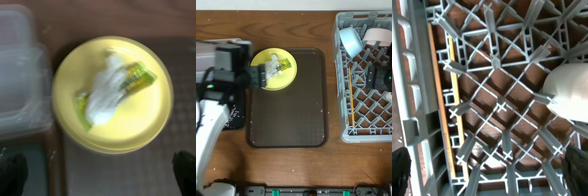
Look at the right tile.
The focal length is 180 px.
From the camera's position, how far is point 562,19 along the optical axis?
0.828 ft

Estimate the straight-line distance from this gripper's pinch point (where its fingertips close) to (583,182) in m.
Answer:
0.047

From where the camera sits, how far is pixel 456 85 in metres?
0.265

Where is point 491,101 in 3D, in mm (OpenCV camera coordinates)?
(2, 5, 282)

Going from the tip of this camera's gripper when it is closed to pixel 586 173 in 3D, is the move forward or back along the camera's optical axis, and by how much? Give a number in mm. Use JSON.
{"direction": "back", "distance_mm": 21}

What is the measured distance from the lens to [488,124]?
0.285 metres

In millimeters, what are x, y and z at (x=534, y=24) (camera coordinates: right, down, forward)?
(64, -107, 258)

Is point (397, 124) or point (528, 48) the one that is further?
point (397, 124)

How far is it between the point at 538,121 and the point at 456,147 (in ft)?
0.442

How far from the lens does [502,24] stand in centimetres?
26.3

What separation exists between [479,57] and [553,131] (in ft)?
0.537

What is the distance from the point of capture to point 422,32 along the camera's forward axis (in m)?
0.247

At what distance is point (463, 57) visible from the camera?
0.883 ft

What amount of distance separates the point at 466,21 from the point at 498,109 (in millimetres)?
142

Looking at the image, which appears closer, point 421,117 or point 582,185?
point 582,185

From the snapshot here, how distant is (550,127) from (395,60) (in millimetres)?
233

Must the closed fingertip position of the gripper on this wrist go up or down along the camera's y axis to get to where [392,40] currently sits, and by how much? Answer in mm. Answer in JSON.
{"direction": "up", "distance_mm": 96}

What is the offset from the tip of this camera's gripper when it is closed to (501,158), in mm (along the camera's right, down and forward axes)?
(22, 61, 183)

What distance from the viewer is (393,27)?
0.186 metres

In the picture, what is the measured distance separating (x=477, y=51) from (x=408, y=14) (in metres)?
0.100

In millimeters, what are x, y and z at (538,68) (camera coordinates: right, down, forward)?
(73, -44, 271)

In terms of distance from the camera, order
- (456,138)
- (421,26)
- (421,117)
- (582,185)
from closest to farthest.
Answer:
1. (582,185)
2. (421,117)
3. (421,26)
4. (456,138)

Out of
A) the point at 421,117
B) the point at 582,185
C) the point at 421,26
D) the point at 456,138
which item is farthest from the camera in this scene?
the point at 456,138

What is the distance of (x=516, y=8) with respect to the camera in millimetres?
260

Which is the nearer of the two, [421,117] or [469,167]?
[421,117]

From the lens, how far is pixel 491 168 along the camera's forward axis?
29.1cm

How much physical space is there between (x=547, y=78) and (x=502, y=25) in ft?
0.327
